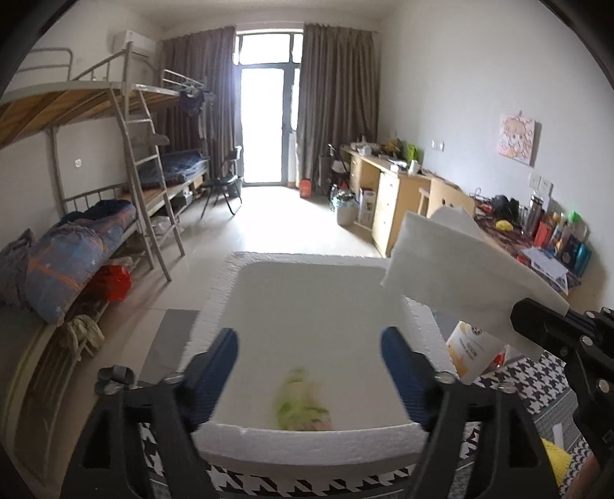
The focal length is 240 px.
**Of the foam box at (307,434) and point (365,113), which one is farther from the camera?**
point (365,113)

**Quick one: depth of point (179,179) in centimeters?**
227 cm

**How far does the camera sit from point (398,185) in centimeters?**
156 cm

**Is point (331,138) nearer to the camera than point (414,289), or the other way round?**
point (414,289)

